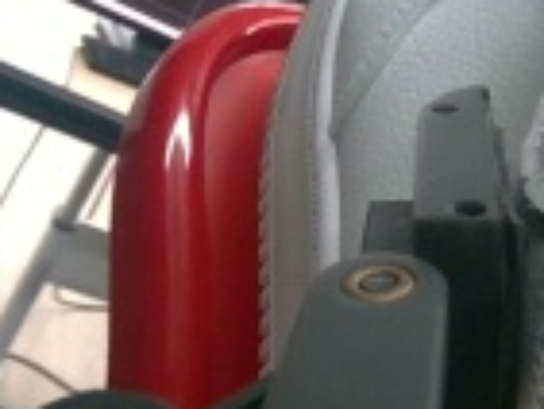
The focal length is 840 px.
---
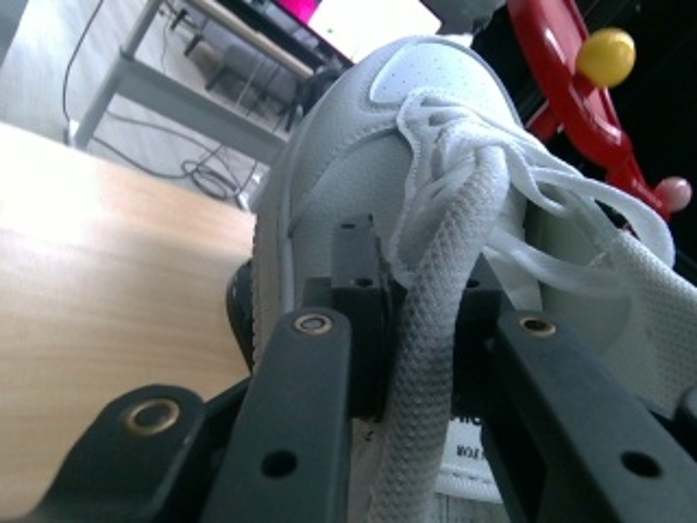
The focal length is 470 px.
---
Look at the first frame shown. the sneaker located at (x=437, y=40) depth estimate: 0.157 metres
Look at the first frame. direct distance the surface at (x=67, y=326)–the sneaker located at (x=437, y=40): 2.127 metres
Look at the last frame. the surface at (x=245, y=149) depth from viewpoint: 2.051 metres
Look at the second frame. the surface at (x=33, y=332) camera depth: 0.306 metres
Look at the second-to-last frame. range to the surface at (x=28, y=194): 1.908 metres
